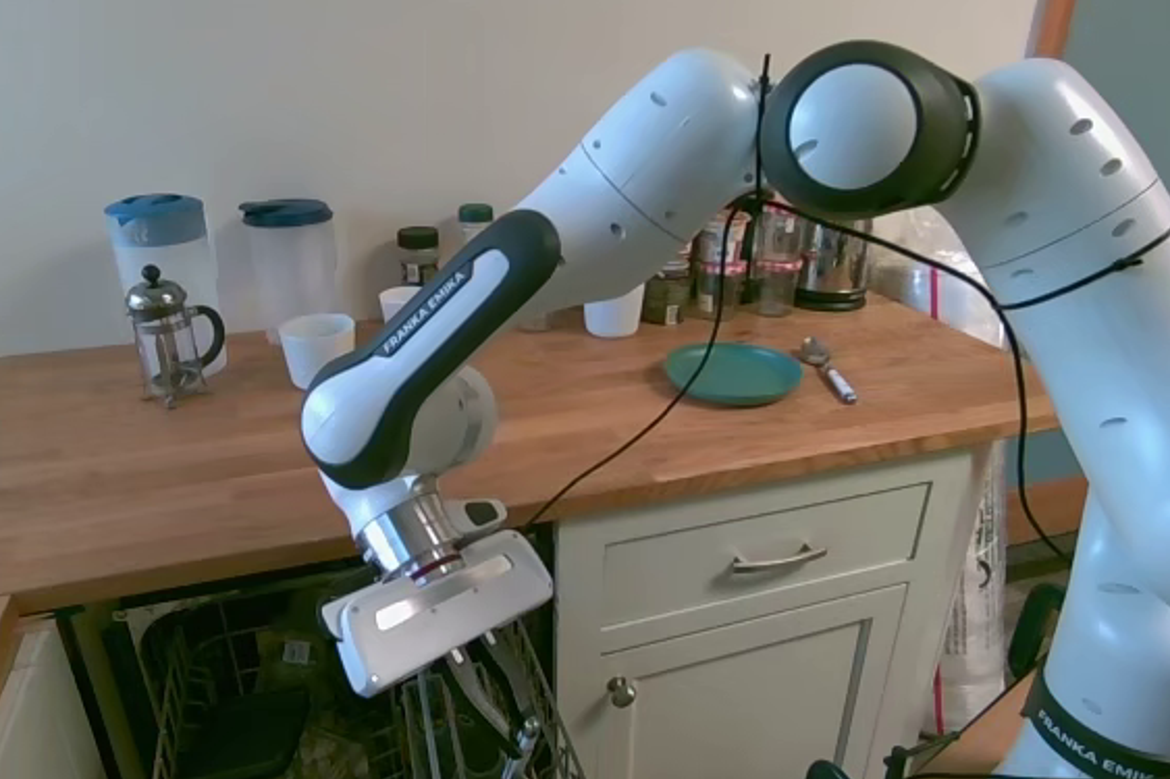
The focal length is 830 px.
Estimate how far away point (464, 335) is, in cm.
58.1
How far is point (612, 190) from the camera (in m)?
0.573
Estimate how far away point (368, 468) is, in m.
0.610
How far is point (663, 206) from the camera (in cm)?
57.3
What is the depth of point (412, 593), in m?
0.694
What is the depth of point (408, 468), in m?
0.639
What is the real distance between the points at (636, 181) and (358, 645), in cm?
40.9
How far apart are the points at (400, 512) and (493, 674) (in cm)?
15.9
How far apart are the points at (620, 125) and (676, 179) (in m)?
0.056
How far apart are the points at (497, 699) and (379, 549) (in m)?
0.158
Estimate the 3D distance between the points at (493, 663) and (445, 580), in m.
0.080
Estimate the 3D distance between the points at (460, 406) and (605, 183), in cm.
21.5
